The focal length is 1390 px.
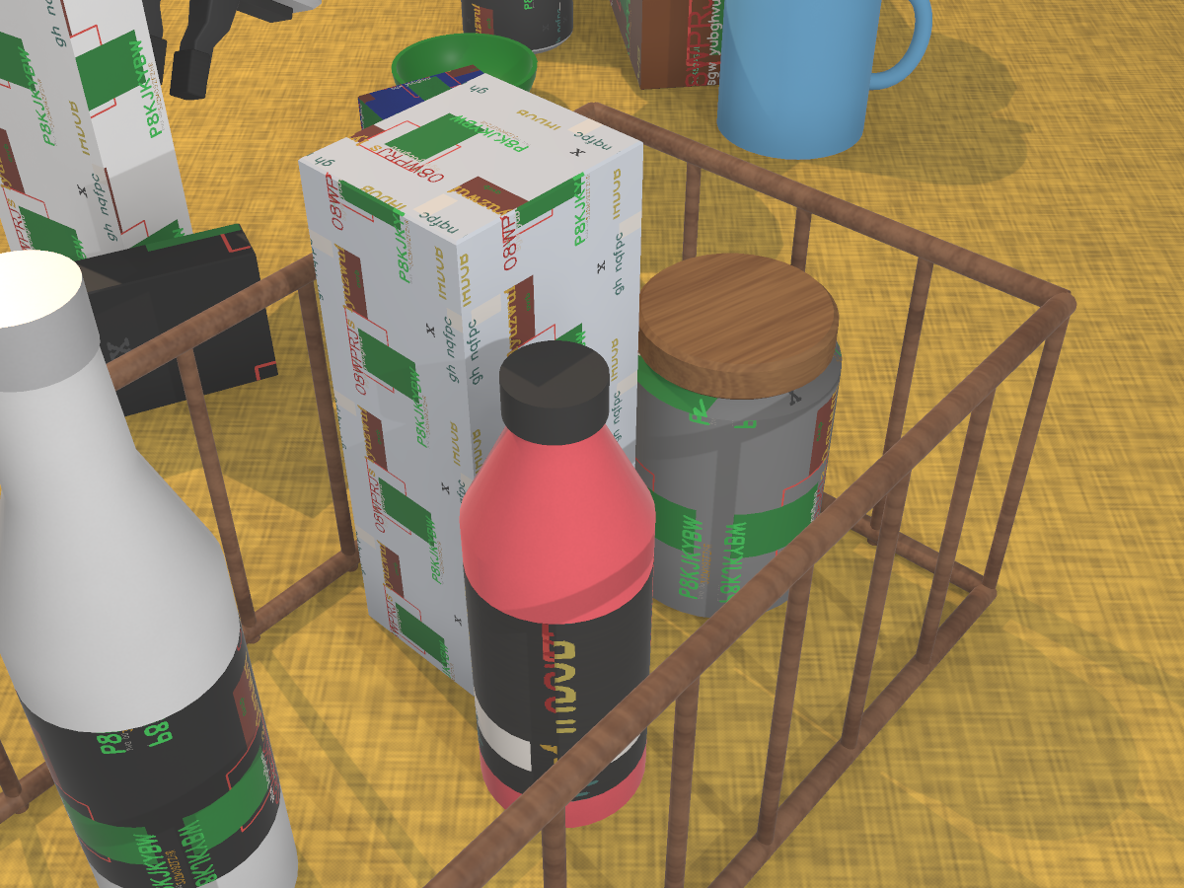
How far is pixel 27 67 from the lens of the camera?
1.919 feet

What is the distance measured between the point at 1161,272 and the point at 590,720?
44.7 centimetres

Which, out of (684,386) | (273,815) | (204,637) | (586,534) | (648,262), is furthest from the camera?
(648,262)

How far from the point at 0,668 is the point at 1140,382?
507mm

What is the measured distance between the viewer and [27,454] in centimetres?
31.3

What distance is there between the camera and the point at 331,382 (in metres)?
0.650

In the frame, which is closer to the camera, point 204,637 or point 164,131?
point 204,637

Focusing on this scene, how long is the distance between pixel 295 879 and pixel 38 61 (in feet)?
1.156

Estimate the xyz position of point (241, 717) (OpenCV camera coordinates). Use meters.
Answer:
(-0.097, 0.076, 0.385)

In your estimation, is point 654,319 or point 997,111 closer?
point 654,319

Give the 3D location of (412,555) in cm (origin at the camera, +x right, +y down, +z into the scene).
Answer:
(-6.3, 3.9, 48.5)

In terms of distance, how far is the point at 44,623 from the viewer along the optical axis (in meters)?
0.335

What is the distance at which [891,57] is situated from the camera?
90.9cm

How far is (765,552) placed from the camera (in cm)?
50.9

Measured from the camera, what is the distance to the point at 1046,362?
46.5cm

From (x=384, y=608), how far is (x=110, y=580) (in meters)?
0.197

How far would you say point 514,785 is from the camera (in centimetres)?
45.8
